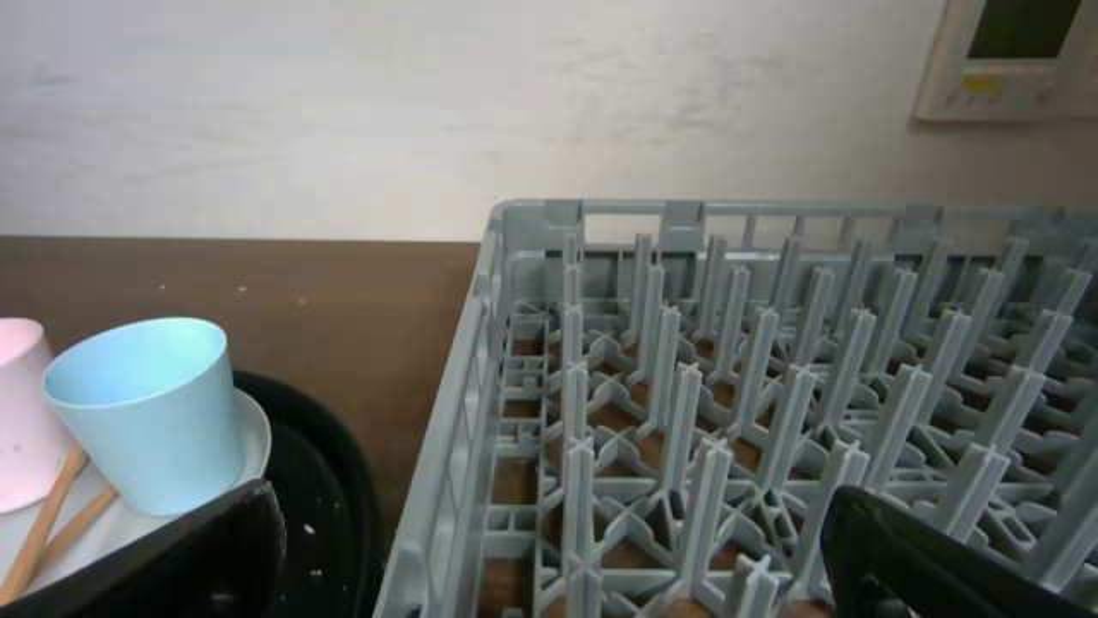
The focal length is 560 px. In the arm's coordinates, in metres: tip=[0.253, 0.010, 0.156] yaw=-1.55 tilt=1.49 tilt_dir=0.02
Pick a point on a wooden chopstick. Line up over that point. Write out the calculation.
Wooden chopstick: pixel (66, 538)
Where the gripper would land: below the image
Error right in the image ~ -0.235 m
Error up in the image ~ 0.111 m
Image right, in the arm's axes = (cos(yaw), sin(yaw)) = (cos(-1.55), sin(-1.55)) = (0.021, -1.000)
Image up, in the arm's axes = (-sin(yaw), cos(yaw)) = (1.000, 0.021)
Move = error right * image right + error up * image up = -0.235 * (0.021, -1.000) + 0.111 * (1.000, 0.021) = (0.106, 0.237) m
Goal = tip + move = (0.253, 0.010) + (0.106, 0.237) = (0.359, 0.247) m
Length of the move = sqrt(0.106**2 + 0.237**2) = 0.260 m
Already lined up (within 0.02 m)? 0.260 >= 0.02, so no
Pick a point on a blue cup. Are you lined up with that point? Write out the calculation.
Blue cup: pixel (174, 464)
Where the gripper would land: below the image
Error right in the image ~ -0.184 m
Error up in the image ~ 0.132 m
Image right, in the arm's axes = (cos(yaw), sin(yaw)) = (cos(-1.55), sin(-1.55)) = (0.021, -1.000)
Image up, in the arm's axes = (-sin(yaw), cos(yaw)) = (1.000, 0.021)
Move = error right * image right + error up * image up = -0.184 * (0.021, -1.000) + 0.132 * (1.000, 0.021) = (0.128, 0.187) m
Goal = tip + move = (0.253, 0.010) + (0.128, 0.187) = (0.381, 0.197) m
Length of the move = sqrt(0.128**2 + 0.187**2) = 0.227 m
Lined up (within 0.02 m)? 0.227 >= 0.02, so no
